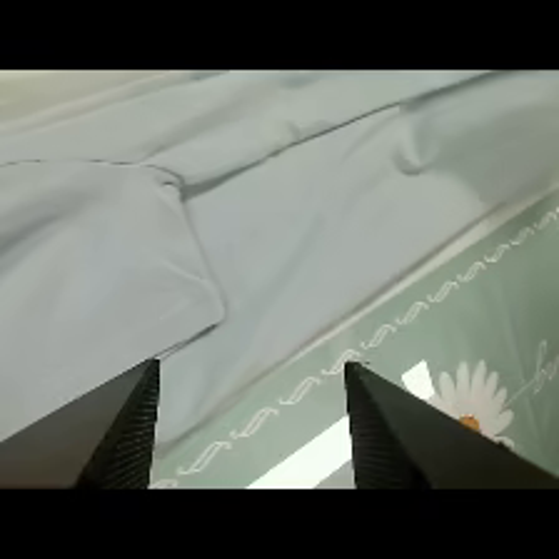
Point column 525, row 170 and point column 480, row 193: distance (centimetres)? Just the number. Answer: 6.2
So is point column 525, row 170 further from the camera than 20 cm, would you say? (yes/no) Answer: Yes.
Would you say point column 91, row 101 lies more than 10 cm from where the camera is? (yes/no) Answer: Yes.
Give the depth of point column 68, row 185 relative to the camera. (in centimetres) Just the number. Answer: 27.4
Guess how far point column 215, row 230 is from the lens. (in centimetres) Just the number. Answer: 32.0
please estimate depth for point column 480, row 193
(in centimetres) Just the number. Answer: 45.1
